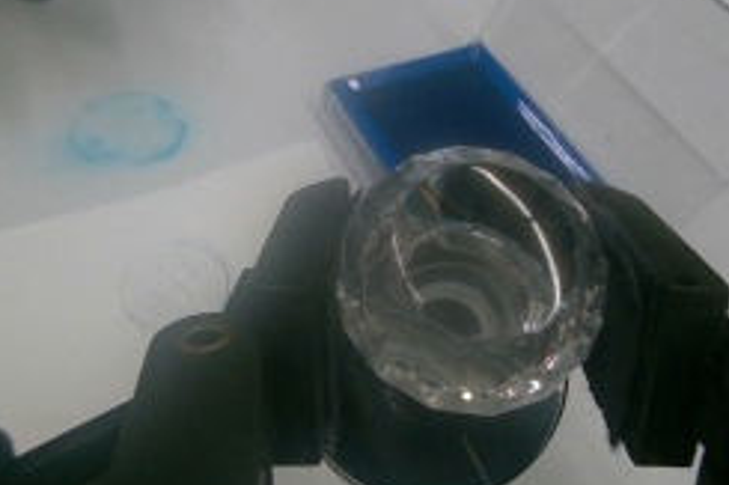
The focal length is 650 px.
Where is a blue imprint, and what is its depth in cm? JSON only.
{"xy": [129, 132], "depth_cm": 28.0}
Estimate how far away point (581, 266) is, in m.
0.087
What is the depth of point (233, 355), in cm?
7.0
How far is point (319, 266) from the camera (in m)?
0.082
